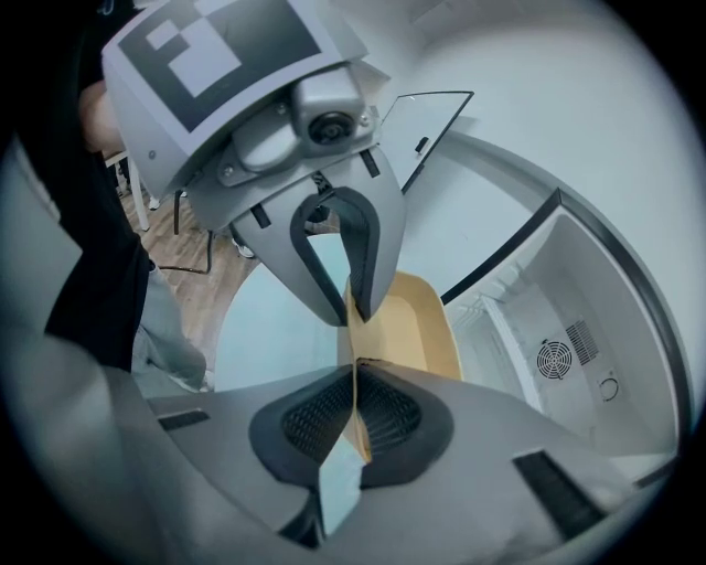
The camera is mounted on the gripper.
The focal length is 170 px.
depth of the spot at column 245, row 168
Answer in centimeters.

7.1 cm

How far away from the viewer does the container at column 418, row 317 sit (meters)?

0.207 m

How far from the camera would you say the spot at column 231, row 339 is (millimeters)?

269 mm

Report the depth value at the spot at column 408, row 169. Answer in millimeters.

944 mm

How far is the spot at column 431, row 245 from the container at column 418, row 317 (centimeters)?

100.7 cm

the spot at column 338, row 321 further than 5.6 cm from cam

yep

